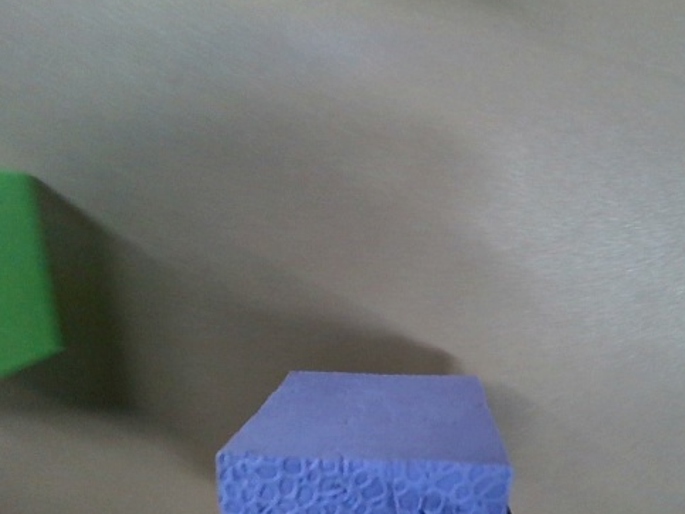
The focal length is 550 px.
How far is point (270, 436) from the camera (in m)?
0.117
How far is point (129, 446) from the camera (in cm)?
19.4
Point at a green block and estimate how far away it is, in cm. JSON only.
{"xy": [6, 327], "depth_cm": 16.4}
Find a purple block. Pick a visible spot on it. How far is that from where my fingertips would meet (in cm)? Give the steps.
Where the fingertips would meet: at (375, 504), depth ≈ 16.4 cm
Purple block: at (366, 483), depth ≈ 10.8 cm
Ahead = object depth - fingertip depth = 10.8 - 16.4 = -5.6 cm
Right of the fingertips ≈ 0.2 cm
Down from the fingertips ≈ -2.5 cm
Distance = sqrt(ahead^2 + right^2 + down^2) = sqrt((-5.6)^2 + 0.2^2 + (-2.5)^2) = 6.1 cm
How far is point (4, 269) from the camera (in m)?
0.163
